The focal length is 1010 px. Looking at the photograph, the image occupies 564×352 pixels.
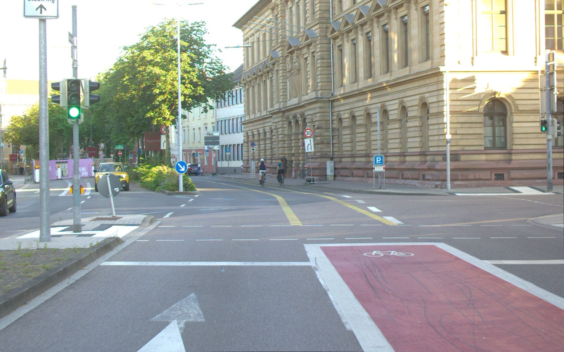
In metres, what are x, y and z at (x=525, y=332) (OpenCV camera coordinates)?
(2.21, 1.43, 9.05)

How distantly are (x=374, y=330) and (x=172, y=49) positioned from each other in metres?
49.9

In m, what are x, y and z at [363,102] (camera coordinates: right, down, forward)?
(5.29, -4.37, 63.63)

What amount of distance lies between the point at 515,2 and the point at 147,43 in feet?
69.7

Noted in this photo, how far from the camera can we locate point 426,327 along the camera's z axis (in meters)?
9.26

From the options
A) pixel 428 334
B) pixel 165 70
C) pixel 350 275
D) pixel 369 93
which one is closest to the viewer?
pixel 428 334

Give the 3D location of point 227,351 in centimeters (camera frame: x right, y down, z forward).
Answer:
(-42, 143, 807)

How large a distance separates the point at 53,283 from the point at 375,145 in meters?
51.1

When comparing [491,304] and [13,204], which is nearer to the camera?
[491,304]

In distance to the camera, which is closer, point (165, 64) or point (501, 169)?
point (501, 169)

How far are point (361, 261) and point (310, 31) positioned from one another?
2484 inches

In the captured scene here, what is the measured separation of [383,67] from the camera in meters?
59.9

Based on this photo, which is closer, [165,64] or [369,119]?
[165,64]

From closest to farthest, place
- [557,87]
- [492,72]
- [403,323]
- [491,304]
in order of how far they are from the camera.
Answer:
[403,323], [491,304], [557,87], [492,72]

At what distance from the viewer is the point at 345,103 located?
6848cm

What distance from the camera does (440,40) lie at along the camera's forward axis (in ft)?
164

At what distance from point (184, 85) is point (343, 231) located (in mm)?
36002

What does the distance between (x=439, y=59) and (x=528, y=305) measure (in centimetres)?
4018

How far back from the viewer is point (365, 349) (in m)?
8.13

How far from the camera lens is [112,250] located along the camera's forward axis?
52.7 ft

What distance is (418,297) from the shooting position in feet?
36.8

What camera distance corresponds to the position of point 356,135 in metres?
66.0

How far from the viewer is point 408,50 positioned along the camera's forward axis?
181 feet
